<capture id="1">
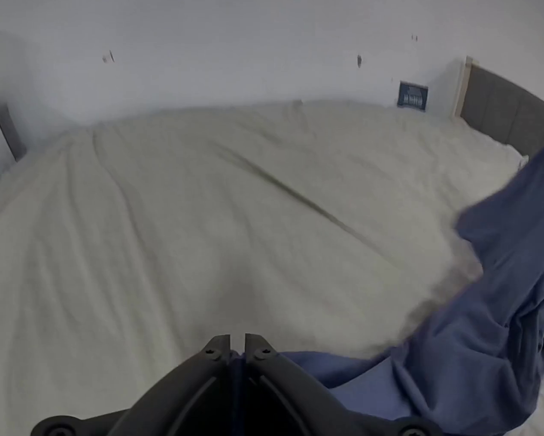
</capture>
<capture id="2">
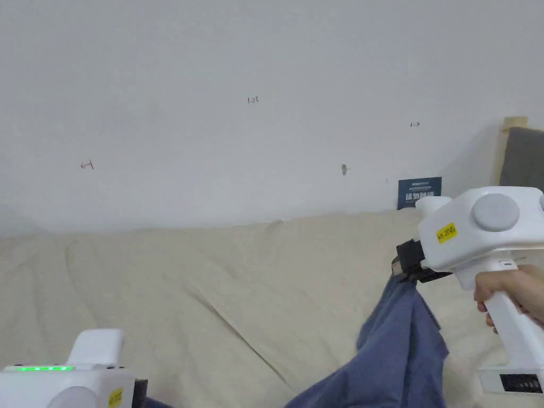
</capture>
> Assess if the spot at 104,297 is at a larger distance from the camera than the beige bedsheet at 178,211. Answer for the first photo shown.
nope
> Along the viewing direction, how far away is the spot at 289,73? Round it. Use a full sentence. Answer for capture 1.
Relative to the camera, the spot at 289,73 sits at a depth of 85 centimetres.
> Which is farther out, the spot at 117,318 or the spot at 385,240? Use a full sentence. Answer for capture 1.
Comparing the spot at 385,240 and the spot at 117,318, the more distant object is the spot at 385,240.
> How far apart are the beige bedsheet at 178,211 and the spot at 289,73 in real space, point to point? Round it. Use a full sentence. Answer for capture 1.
Measured point to point, the beige bedsheet at 178,211 and the spot at 289,73 are 76 centimetres apart.
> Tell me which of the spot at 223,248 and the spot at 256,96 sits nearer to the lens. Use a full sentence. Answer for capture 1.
Measured from the camera, the closer of the spot at 223,248 and the spot at 256,96 is the spot at 223,248.
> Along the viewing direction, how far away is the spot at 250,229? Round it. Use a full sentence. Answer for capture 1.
The range from the camera to the spot at 250,229 is 35 centimetres.
